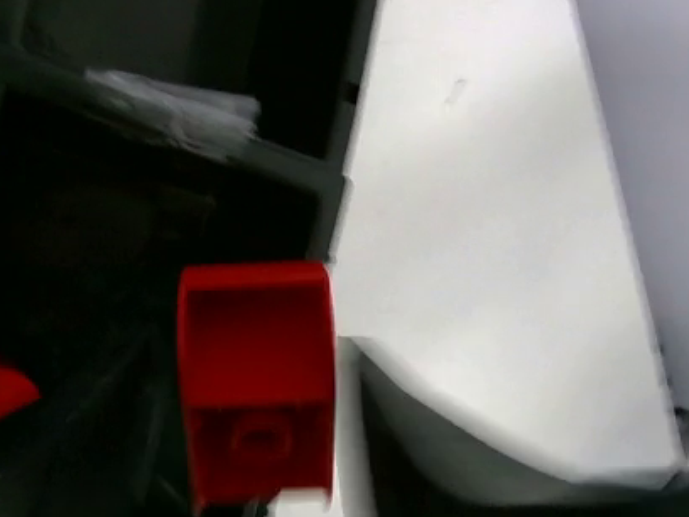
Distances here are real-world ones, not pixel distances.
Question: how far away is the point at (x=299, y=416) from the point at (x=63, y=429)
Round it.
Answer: Close to 0.07 m.

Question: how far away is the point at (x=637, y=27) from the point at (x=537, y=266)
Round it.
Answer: Close to 0.16 m.

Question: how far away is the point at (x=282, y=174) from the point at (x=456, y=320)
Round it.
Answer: Close to 0.20 m.

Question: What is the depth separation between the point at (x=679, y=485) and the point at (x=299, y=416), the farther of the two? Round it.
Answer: About 0.11 m further away.

